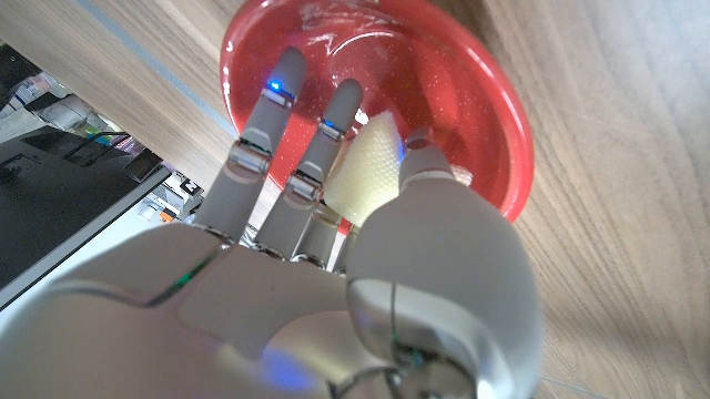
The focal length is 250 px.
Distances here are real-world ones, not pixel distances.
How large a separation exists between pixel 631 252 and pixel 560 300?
0.319 feet

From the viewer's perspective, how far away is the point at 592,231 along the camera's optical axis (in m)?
0.16

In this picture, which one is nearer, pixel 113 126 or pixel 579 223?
pixel 579 223

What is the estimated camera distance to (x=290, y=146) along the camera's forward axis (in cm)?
16.9

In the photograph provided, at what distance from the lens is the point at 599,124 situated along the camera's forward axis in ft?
0.38

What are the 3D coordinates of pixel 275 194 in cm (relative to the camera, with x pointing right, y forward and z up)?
(-10.2, 33.6, 1.4)

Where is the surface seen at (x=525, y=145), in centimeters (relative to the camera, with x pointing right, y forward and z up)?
(5.9, 8.3, 1.9)

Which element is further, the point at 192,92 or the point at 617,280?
the point at 192,92

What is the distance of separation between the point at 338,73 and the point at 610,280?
24.5 cm

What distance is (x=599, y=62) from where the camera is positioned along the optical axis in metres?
0.10

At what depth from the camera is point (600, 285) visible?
19.7cm

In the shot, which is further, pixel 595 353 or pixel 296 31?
pixel 595 353

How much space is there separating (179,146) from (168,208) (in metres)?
1.56

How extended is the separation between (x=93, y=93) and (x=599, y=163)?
547mm

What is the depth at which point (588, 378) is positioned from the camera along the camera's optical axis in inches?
13.93

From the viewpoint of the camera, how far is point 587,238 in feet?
0.55

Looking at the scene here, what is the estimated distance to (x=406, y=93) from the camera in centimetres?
14.1

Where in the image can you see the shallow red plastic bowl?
(488,106)
